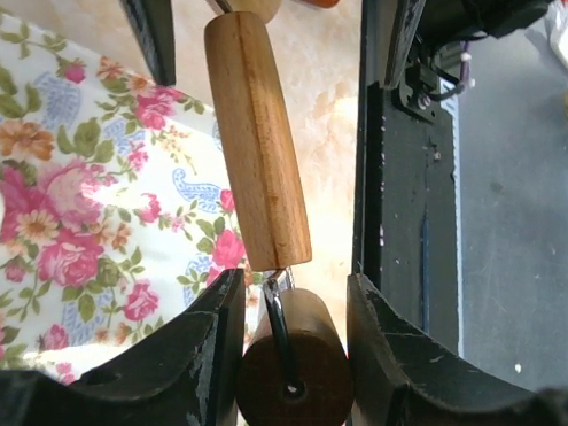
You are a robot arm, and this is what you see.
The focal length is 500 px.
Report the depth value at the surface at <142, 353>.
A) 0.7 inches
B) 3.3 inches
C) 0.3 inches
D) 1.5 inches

B)

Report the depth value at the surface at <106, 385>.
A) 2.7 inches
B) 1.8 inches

A)

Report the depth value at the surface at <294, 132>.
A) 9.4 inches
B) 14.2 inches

B)

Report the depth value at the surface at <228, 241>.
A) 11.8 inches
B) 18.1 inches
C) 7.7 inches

A)

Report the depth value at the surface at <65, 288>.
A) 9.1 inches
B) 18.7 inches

A)

